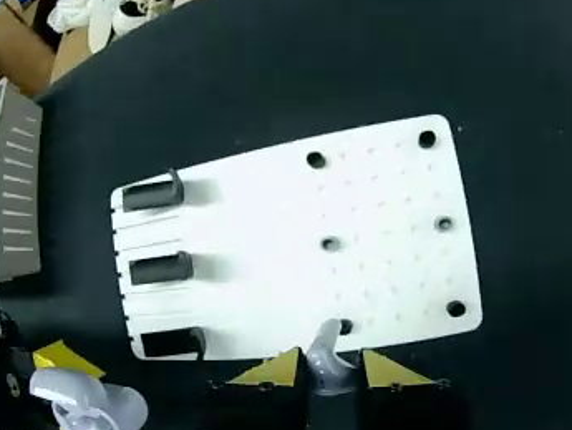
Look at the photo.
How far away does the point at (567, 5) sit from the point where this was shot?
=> 20.2 cm
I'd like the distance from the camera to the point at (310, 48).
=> 26.9 cm
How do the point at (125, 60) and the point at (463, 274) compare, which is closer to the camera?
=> the point at (463, 274)
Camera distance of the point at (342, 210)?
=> 24.4 cm
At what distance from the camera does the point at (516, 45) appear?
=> 21.9 cm
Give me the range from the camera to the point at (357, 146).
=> 24.4 cm
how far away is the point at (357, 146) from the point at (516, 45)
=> 16.7 cm
